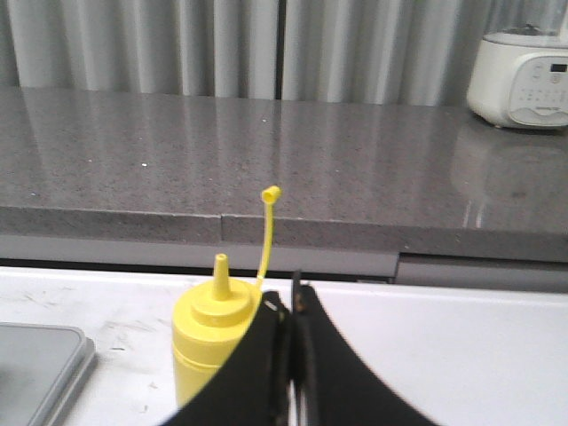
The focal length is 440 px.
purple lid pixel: not in view
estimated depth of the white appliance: 80.9 centimeters
